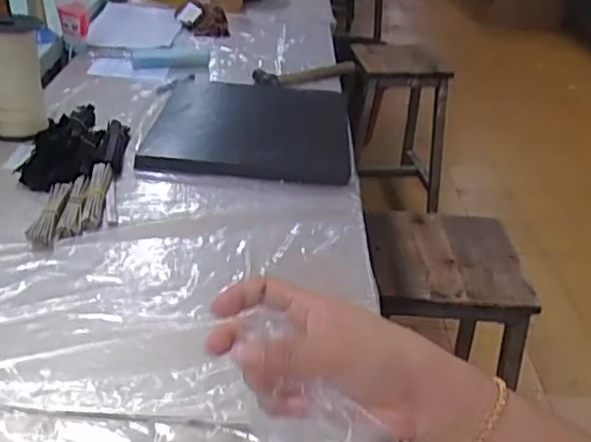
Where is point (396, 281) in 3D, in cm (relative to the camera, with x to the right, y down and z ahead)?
(16.1, 9.8, 103.9)

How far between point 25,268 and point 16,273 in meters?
0.011

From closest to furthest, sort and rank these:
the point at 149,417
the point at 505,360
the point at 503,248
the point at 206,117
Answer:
1. the point at 149,417
2. the point at 206,117
3. the point at 505,360
4. the point at 503,248

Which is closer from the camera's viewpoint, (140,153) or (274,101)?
(140,153)

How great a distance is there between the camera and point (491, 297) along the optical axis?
3.411 ft

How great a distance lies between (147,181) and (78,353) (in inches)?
12.82

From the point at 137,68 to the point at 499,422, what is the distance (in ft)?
3.235

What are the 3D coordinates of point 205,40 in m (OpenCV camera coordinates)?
(-0.191, -0.380, 1.339)

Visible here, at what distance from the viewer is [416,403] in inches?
13.59

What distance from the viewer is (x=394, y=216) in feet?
3.891

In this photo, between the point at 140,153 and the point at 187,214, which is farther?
the point at 140,153

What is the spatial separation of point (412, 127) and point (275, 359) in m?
1.996

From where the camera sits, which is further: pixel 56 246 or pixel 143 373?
pixel 56 246

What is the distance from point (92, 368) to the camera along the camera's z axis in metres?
0.555

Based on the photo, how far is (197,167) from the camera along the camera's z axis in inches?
33.81

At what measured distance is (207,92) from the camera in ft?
3.394

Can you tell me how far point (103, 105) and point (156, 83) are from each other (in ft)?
0.484

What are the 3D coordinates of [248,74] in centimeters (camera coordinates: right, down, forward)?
(-9.0, -27.9, 121.3)

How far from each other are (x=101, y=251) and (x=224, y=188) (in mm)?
196

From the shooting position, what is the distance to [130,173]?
856 millimetres

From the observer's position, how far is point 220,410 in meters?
0.532

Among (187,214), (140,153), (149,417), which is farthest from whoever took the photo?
(140,153)

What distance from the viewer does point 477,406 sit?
0.349m
